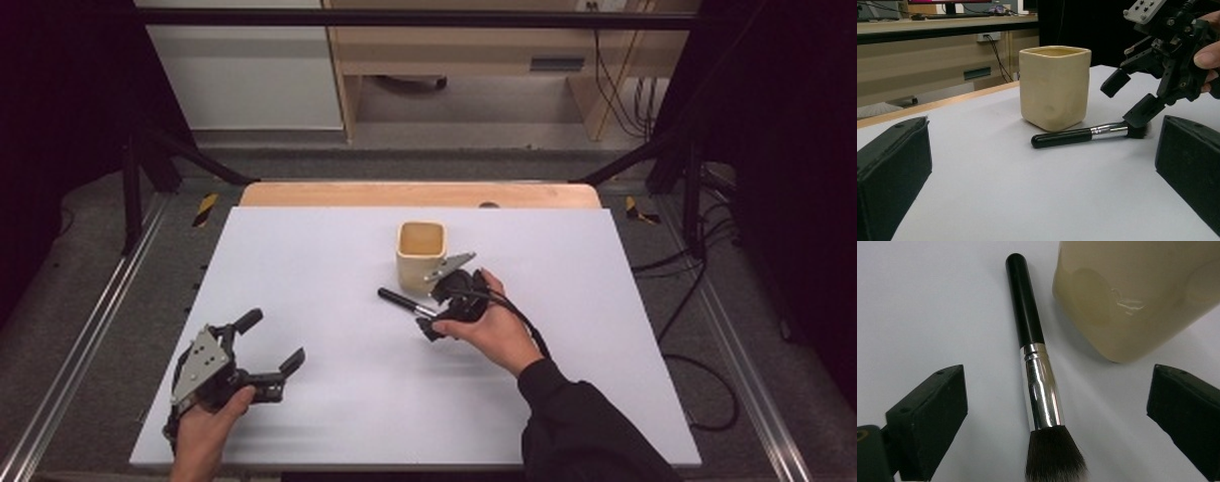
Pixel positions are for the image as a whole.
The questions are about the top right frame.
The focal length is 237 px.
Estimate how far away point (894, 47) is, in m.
1.291
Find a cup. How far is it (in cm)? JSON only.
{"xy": [1054, 87], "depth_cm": 30.4}
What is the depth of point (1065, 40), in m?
1.545
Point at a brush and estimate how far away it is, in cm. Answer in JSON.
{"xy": [1075, 137], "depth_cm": 30.4}
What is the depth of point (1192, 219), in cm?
19.3
